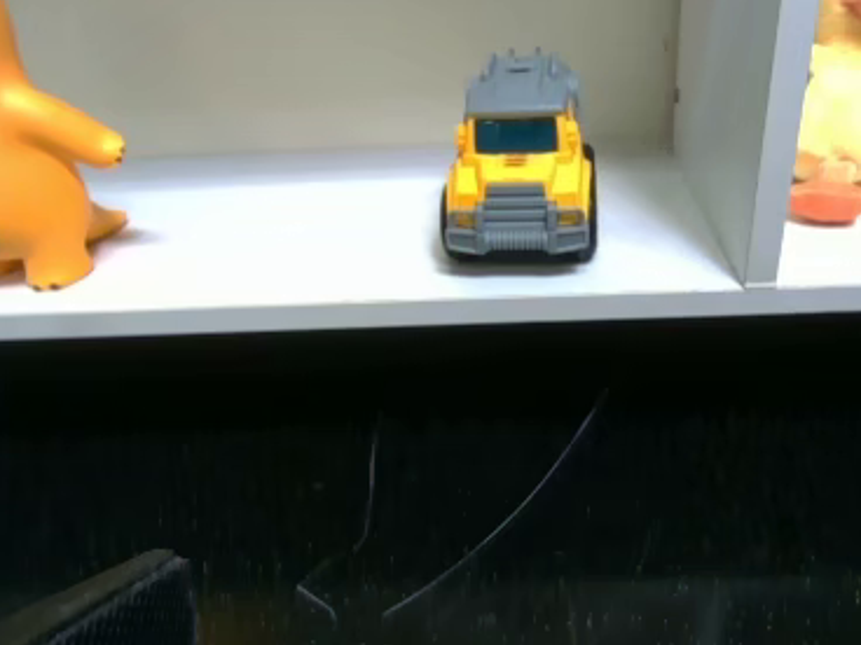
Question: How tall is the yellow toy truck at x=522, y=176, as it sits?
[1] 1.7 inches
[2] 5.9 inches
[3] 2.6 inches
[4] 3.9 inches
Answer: [3] 2.6 inches

